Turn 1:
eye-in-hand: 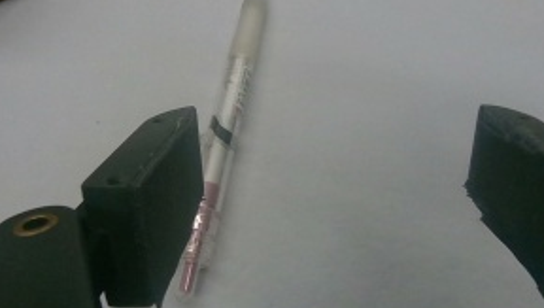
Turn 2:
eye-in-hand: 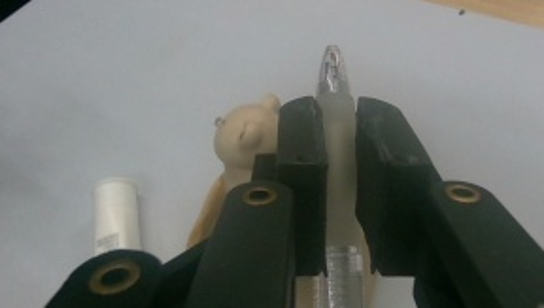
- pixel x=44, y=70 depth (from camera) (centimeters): 37.1
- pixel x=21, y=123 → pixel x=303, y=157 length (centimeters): 32.9
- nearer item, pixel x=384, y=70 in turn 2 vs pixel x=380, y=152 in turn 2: pixel x=380, y=152 in turn 2
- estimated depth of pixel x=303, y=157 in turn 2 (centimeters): 8.0
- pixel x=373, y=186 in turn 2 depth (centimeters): 8.2
